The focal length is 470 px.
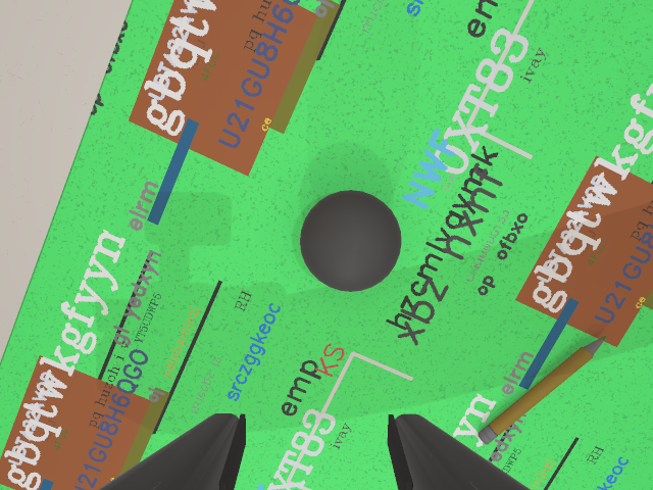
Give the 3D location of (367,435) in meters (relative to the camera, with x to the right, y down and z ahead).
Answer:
(0.033, 0.152, 0.372)

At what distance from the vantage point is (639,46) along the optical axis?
320mm

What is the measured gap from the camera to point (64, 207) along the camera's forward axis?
0.34 metres

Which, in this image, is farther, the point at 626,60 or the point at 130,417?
the point at 130,417

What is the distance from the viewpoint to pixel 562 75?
0.32 metres

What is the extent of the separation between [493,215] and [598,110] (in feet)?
0.33

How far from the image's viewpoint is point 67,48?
1097 millimetres

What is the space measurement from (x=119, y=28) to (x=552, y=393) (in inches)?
45.71

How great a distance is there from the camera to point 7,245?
3.878 feet

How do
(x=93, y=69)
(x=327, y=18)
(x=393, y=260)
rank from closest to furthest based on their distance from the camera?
(x=393, y=260), (x=327, y=18), (x=93, y=69)

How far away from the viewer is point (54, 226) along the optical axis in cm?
33.7

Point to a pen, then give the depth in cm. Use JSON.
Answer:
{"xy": [540, 391], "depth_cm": 35.6}

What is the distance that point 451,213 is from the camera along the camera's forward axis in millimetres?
340

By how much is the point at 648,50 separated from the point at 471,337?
23.5 centimetres

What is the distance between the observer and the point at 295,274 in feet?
1.14

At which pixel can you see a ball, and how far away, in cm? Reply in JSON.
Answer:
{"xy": [350, 241], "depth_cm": 27.5}

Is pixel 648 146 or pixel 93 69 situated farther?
pixel 93 69

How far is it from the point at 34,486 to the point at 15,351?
116mm

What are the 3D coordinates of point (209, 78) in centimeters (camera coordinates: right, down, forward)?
(-8.0, -11.4, 32.0)
